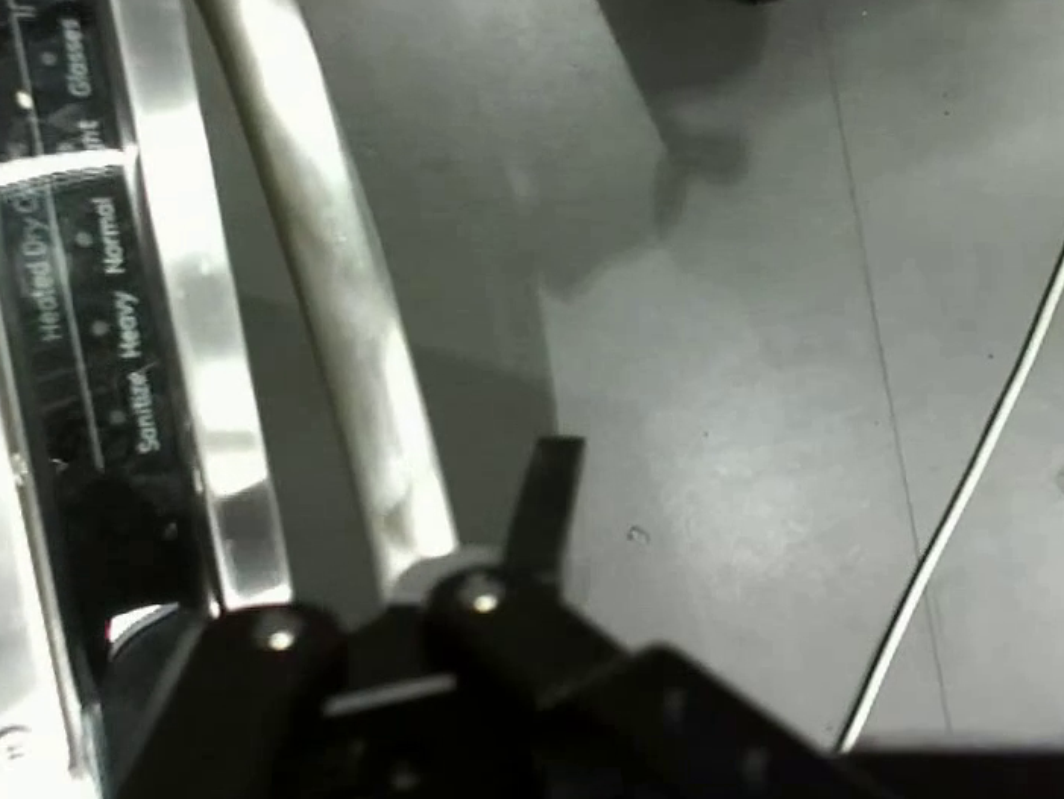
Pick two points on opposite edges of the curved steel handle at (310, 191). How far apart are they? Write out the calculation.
Real size ≈ 2.5 cm
Endpoints: (267, 205), (358, 176)
Size in the image = √((358 − 267)² + (205 − 176)²) = 96 px
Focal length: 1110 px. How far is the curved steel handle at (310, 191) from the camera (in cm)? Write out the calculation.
Depth = focal length × real size / size in the image = 1110 × 2.5 / 96 = 28.9 cm
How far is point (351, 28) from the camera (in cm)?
91.0
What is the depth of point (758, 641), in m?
0.93
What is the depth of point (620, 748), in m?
0.09
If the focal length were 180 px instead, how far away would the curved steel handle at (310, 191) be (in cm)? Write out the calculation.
Depth = focal length × real size / size in the image = 180 × 2.5 / 96 = 4.7 cm
